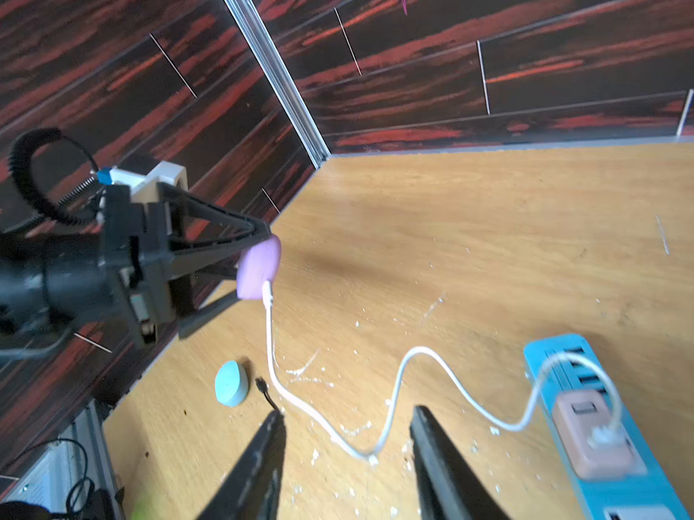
[request] Please report the distance between the lens and the spot at pixel <271, 142>.
a) 347 millimeters
b) 732 millimeters
[reply] b)
[request] what is distance of the spot at pixel <124, 256> to the camera
a) 106 millimeters
b) 71 millimeters
c) 236 millimeters
d) 158 millimeters
[reply] d)
[request] What's the z-distance of the spot at pixel <286, 88> from the camera?
a) 699 millimeters
b) 1324 millimeters
[reply] a)
[request] What's the camera's distance to the spot at pixel <130, 325>?
a) 194 millimeters
b) 397 millimeters
[reply] a)
[request] What is the distance between the camera and the spot at pixel <253, 22>?
a) 611 millimeters
b) 1285 millimeters
[reply] a)
[request] Range to the spot at pixel <21, 388>?
a) 724 millimeters
b) 479 millimeters
c) 317 millimeters
[reply] b)
[request] How far does the camera sit from the spot at pixel <423, 106>?
a) 2558 millimeters
b) 914 millimeters
c) 1529 millimeters
d) 546 millimeters
[reply] d)
